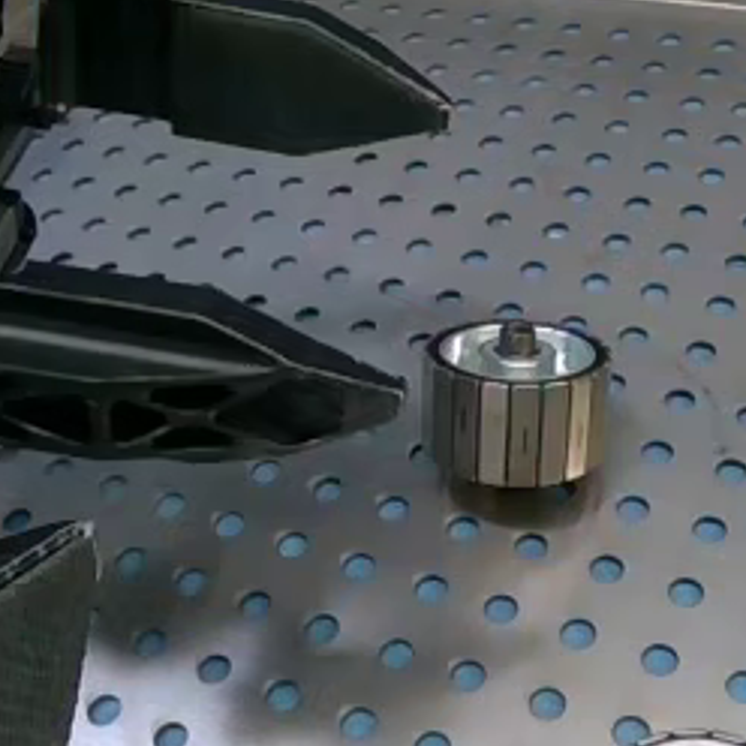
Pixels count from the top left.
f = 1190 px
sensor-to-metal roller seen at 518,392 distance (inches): 8
